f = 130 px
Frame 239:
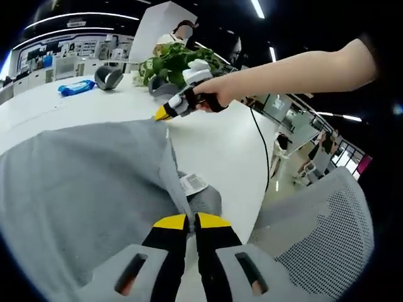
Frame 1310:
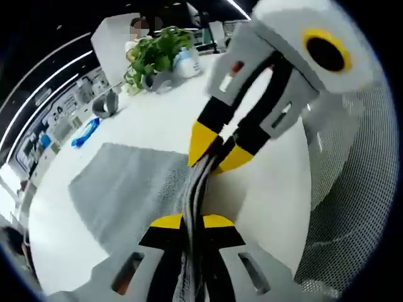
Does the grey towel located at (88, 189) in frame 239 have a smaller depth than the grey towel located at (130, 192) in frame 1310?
Yes
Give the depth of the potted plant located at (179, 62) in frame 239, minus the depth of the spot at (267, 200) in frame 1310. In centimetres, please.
34.5 centimetres
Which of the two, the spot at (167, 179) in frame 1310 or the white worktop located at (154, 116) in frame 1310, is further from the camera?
The white worktop located at (154, 116) in frame 1310
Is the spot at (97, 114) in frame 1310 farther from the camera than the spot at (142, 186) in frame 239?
Yes
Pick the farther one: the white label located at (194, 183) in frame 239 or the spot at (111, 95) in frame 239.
The spot at (111, 95) in frame 239
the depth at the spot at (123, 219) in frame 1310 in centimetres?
~15.2 centimetres
